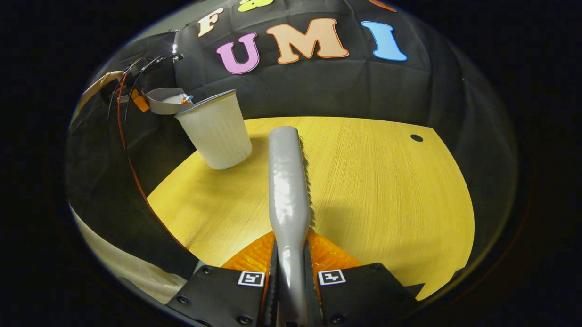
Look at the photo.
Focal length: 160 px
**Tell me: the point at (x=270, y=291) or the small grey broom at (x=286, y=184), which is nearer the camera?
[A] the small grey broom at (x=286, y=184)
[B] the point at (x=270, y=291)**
[B]

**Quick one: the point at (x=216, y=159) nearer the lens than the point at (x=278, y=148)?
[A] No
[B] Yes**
[A]

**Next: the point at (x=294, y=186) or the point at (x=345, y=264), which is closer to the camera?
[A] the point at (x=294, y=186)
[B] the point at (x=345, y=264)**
[B]

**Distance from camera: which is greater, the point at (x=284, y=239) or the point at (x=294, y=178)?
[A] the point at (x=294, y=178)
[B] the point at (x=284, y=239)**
[A]

